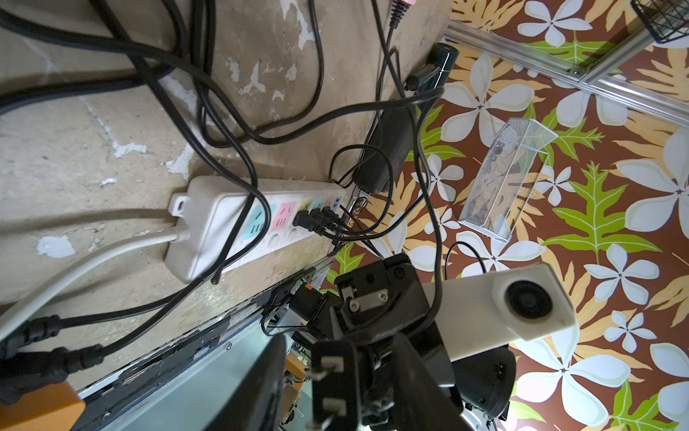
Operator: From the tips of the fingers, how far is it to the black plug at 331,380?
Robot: About 0.4 inches.
